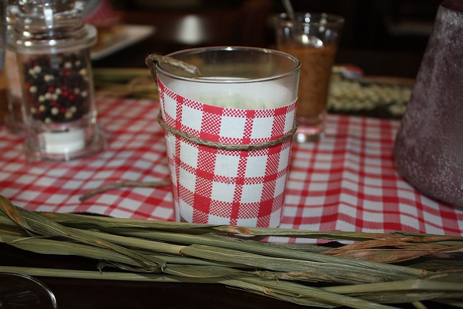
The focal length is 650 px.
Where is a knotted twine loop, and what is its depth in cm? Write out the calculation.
Pixel: (192, 137)
Edges: (145, 62), (262, 148)
Span in the image = √((262 − 145)² + (148 − 62)²) = 145 px
True span ≈ 7.3 cm
Distance = focal length × true span ÷ span in the image = 650 × 7.3 ÷ 145 = 32.7 cm
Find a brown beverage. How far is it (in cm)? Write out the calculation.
Pixel: (312, 79)
Edges: (312, 46), (312, 124)
Span in the image = 124 − 46 = 78 px
True span ≈ 5.4 cm
Distance = focal length × true span ÷ span in the image = 650 × 5.4 ÷ 78 = 45.0 cm
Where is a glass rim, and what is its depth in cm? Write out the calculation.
Pixel: (232, 80)
Edges: (155, 67), (300, 63)
Span in the image = √((300 − 155)² + (67 − 63)²) = 145 px
True span ≈ 7.3 cm
Distance = focal length × true span ÷ span in the image = 650 × 7.3 ÷ 145 = 32.7 cm
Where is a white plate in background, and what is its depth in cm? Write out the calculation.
Pixel: (122, 40)
Edges: (90, 55), (153, 26)
Span in the image = √((153 − 90)² + (55 − 26)²) = 69 px
True span ≈ 7.4 cm
Distance = focal length × true span ÷ span in the image = 650 × 7.4 ÷ 69 = 69.7 cm
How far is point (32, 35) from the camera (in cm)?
39.9
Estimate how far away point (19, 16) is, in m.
0.402
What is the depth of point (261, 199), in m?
0.339
